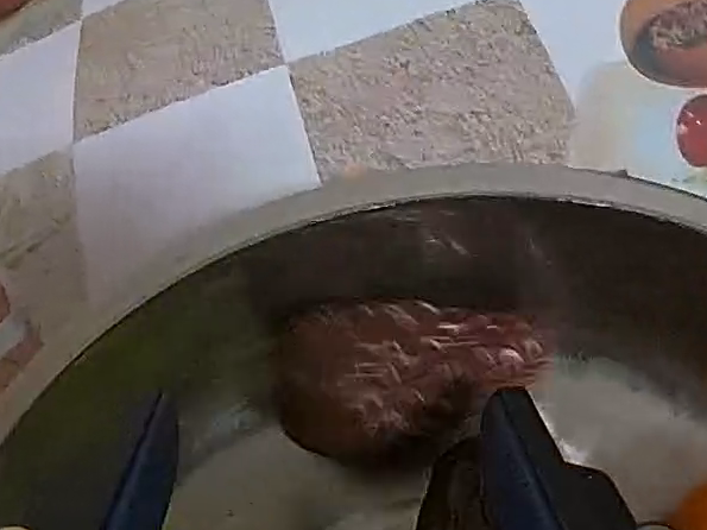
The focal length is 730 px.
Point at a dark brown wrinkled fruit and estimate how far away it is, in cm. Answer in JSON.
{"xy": [368, 380], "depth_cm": 13.7}
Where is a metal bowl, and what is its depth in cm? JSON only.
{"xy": [705, 344], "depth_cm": 13.3}
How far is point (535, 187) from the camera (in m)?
0.14
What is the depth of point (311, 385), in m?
0.14
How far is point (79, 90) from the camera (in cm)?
21.8
